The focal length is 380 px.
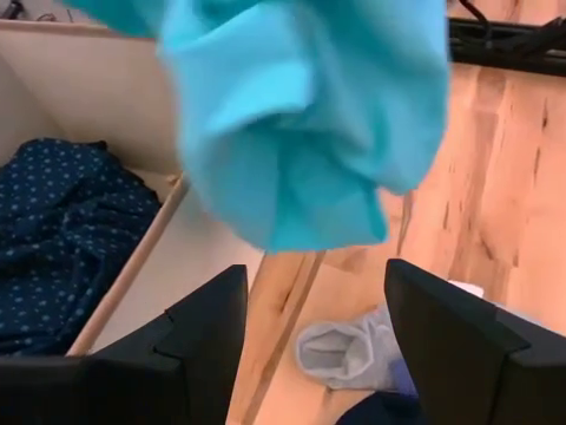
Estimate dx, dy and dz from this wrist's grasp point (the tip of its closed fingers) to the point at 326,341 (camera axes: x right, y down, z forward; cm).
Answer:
(2.8, 9.3, 22.6)

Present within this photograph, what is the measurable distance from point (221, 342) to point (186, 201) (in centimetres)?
15.5

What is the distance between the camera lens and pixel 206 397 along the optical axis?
0.074 meters

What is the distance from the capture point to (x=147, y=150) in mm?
434

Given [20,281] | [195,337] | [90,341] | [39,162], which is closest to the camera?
[195,337]

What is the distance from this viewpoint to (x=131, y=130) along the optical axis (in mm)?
412

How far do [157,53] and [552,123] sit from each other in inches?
17.80

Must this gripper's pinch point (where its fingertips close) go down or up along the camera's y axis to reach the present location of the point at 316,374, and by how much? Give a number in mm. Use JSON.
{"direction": "down", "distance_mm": 117}

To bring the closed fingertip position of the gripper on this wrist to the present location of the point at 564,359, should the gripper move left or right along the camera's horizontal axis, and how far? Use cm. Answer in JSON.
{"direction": "right", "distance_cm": 3.3}

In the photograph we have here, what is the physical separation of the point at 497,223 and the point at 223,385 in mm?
385

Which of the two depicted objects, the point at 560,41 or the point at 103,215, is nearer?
the point at 103,215

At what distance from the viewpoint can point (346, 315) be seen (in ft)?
1.182

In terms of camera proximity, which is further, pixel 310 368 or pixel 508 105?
pixel 508 105

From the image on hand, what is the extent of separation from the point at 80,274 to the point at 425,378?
1.028 ft

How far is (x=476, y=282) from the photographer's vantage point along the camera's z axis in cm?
36.1

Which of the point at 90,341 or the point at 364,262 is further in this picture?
the point at 364,262

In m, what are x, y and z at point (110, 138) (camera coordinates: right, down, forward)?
(-0.199, -0.085, 0.438)

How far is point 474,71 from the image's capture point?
52.6 cm

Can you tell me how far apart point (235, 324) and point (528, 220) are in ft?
1.298

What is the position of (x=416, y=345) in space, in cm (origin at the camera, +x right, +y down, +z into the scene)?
(3.0, 3.0, 8.6)

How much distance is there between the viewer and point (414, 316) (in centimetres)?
8.7

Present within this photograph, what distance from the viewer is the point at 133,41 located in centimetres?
31.7

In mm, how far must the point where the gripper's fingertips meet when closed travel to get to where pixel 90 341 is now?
119

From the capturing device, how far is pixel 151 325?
0.224 feet

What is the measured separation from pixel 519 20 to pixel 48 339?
0.718 metres

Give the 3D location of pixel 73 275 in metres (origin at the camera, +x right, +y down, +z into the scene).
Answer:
(-0.181, 0.055, 0.327)

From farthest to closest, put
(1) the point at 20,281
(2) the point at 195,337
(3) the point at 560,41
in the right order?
(3) the point at 560,41 → (1) the point at 20,281 → (2) the point at 195,337
